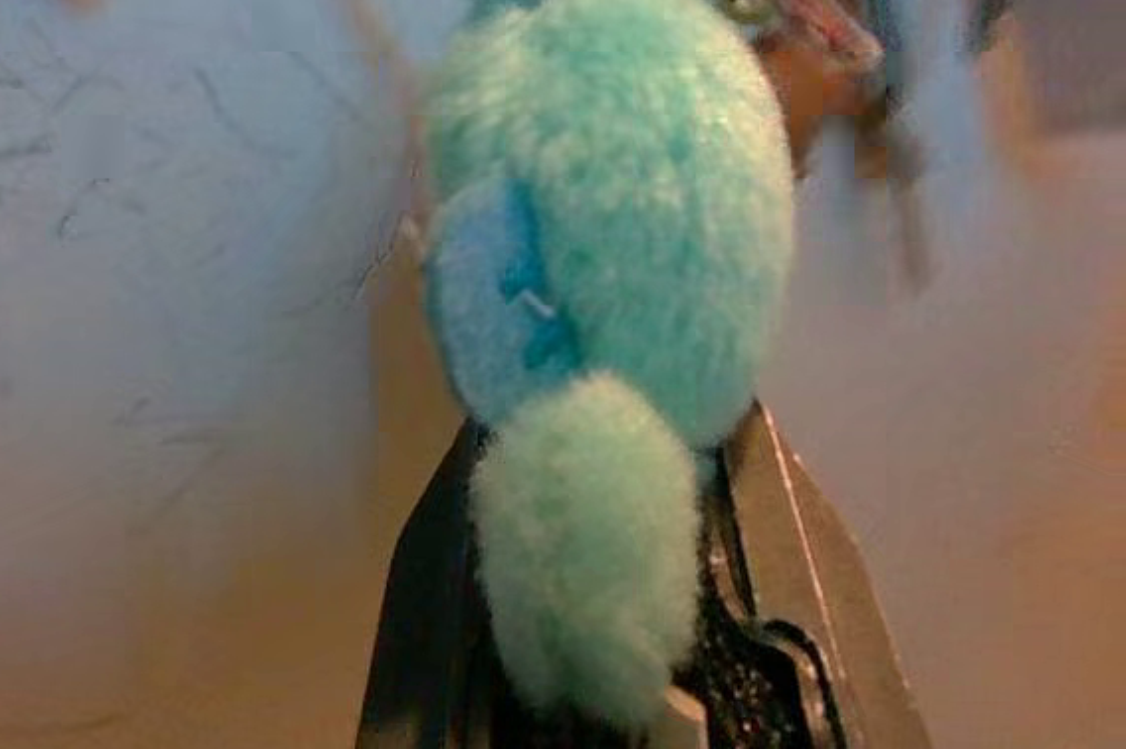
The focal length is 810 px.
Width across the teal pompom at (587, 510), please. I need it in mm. 17 mm
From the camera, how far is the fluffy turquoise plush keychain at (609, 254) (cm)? 6.6 cm
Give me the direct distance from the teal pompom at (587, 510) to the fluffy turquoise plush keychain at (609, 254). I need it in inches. 0.8 in
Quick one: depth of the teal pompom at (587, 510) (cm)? 6.0 cm
